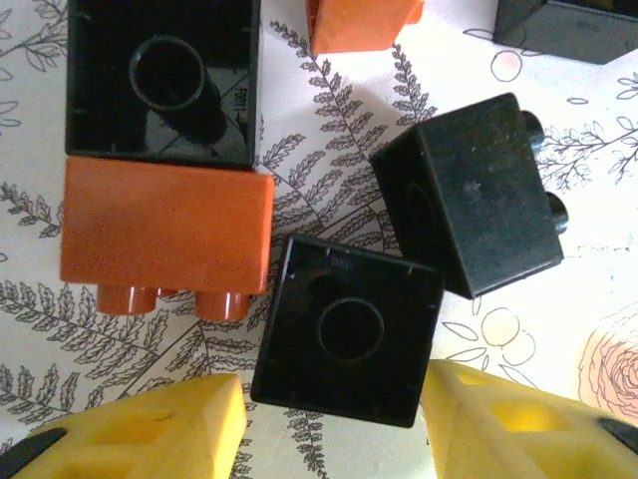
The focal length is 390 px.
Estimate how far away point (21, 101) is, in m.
0.09
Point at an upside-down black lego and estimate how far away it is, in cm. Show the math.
Location: (347, 330)
Edges: (331, 413), (367, 251)
Size in pixels = sqrt((367 - 331)^2 + (413 - 251)^2) = 166 px
Actual size ≈ 3.1 cm
Distance = focal length * actual size / size in pixels = 390 * 3.1 / 166 = 7.3 cm
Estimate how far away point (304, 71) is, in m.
0.09
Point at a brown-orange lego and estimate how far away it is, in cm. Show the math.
Location: (163, 235)
Edges: (63, 232), (270, 249)
Size in pixels = sqrt((270 - 63)^2 + (249 - 232)^2) = 208 px
Actual size ≈ 3.1 cm
Distance = focal length * actual size / size in pixels = 390 * 3.1 / 208 = 5.8 cm
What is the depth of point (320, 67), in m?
0.09
